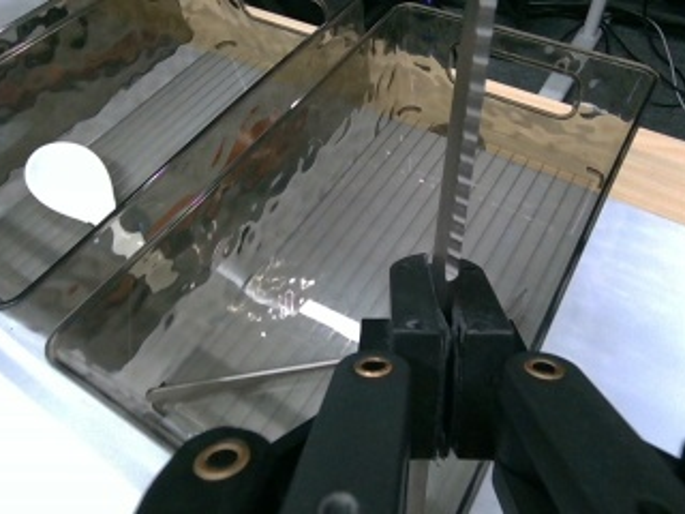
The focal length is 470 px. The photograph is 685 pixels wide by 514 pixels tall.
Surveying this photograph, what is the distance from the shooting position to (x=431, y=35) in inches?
11.14

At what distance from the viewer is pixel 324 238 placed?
0.278 metres

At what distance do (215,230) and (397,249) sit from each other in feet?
0.331

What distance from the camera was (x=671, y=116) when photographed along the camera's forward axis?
3.914ft

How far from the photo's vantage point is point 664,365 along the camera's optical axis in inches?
8.36

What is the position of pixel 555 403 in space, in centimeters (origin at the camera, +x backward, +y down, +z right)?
(-5.9, 2.0, 2.8)

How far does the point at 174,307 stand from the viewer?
0.225 metres

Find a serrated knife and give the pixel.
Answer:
(463,129)

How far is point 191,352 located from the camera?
25.0cm

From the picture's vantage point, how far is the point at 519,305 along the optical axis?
0.240m

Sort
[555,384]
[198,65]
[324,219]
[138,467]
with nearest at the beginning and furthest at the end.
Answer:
[555,384] → [138,467] → [324,219] → [198,65]

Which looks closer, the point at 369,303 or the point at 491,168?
the point at 369,303

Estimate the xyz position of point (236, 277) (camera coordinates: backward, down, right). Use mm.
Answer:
(-256, 11, -56)

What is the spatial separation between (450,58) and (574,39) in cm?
137.6

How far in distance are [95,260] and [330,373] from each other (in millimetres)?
117

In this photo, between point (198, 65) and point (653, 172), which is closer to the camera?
point (653, 172)

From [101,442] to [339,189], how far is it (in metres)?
0.185

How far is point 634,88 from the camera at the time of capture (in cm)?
22.8
